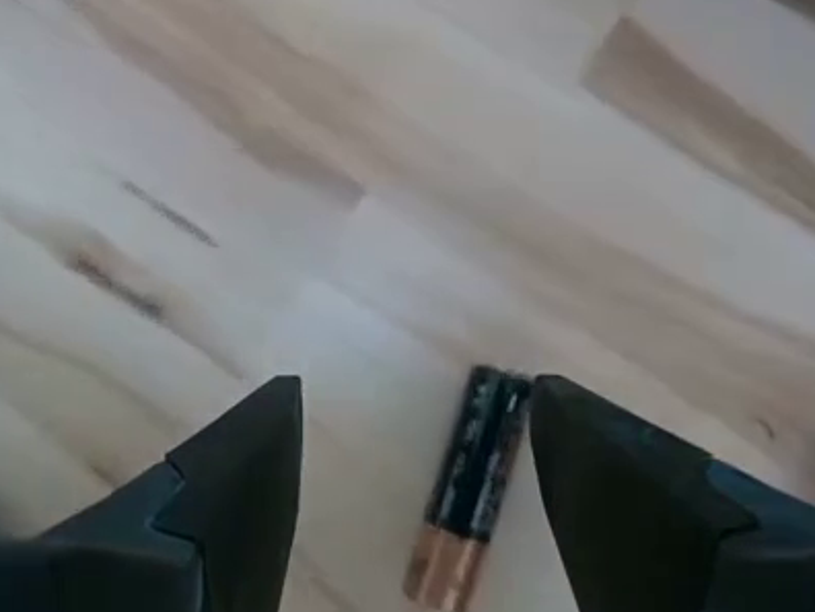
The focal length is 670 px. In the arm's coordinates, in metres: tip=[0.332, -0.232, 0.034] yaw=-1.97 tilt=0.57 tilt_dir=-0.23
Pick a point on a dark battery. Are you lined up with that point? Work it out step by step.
Dark battery: pixel (462, 507)
Spot straight below the gripper: (417, 409)
Error right in the image ≈ 0.009 m
Error up in the image ≈ -0.020 m
Image right, in the arm's axes = (cos(yaw), sin(yaw)) = (cos(-1.97), sin(-1.97)) = (-0.389, -0.921)
Image up, in the arm's axes = (-sin(yaw), cos(yaw)) = (0.921, -0.389)
Move = error right × image right + error up × image up = 0.009 × (-0.389, -0.921) + (-0.020) × (0.921, -0.389) = (-0.022, -0.001) m
New position = tip + move = (0.332, -0.232) + (-0.022, -0.001) = (0.310, -0.233) m
Distance to move = √((-0.022)² + (-0.001)²) = 0.022 m
Lined up (within 0.02 m)? 0.022 ≥ 0.02, so no
